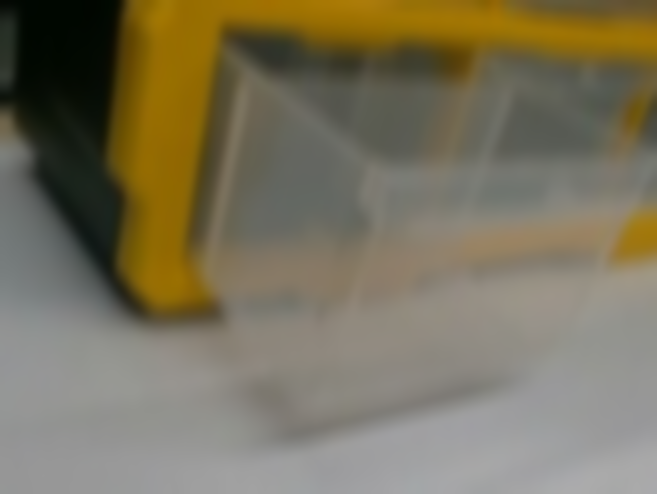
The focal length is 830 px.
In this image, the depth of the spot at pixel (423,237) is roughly 20.7 cm.
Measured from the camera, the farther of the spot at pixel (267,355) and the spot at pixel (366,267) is the spot at pixel (267,355).
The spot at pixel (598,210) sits 24.4 cm from the camera.
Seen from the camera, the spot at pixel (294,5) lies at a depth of 26.8 cm.
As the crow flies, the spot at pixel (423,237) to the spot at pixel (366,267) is 1.8 cm.
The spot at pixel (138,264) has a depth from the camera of 27.7 cm.
